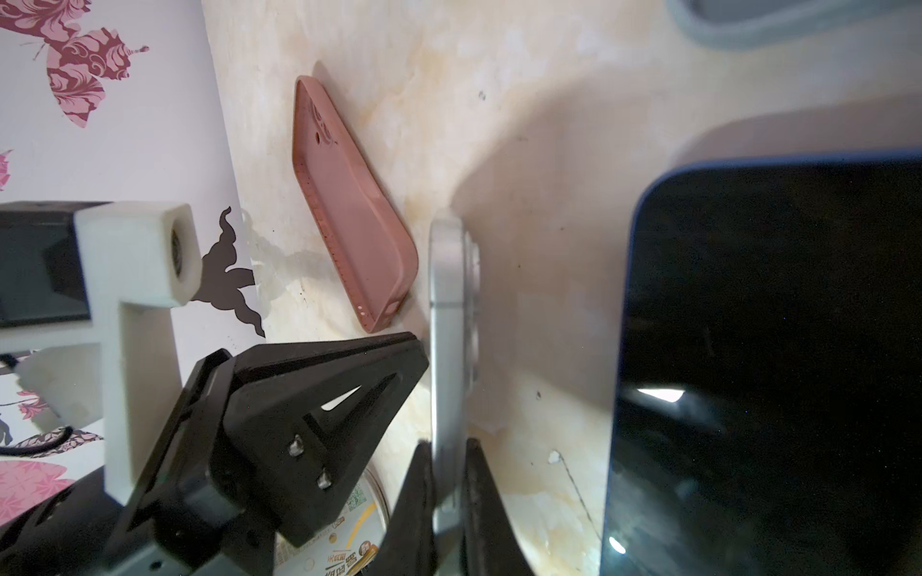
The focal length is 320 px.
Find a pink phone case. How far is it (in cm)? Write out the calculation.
Pixel: (366, 236)
Opposite edges: (297, 79), (397, 308)
Apparent span = √((397 − 297)² + (308 − 79)²) = 250 px
Real span ≈ 15.8 cm
Depth = focal length × real span / apparent span = 320 × 15.8 / 250 = 20.2 cm
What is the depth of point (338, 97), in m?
0.193
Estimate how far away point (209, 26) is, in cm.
47.1
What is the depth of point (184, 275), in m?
0.115
